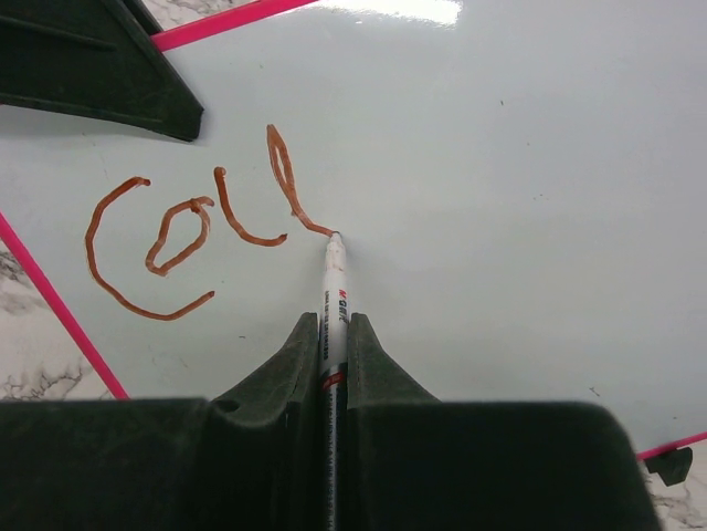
i need the depth for the point at [115, 159]
I need it in metres.
0.160

Identify whichever of the point at [78, 41] and the point at [451, 154] lies farther from the camera.
point at [451, 154]

i need the depth for the point at [202, 387]
I need it in metres.
0.209

